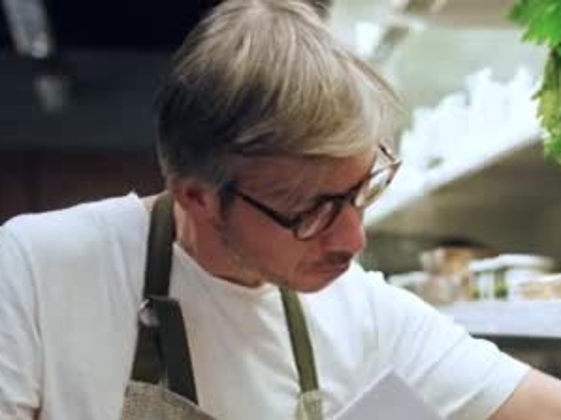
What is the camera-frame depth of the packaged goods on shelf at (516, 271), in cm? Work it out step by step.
Opposite edges: (470, 276), (554, 265)
Real size across the line of sight ≈ 16.0 cm
Size in pixels = √((554 - 470)² + (276 - 265)²) = 85 px
Focal length ≈ 1180 px
Distance from the camera = focal length · real size / size in pixels = 1180 · 16.0 / 85 = 222.1 cm
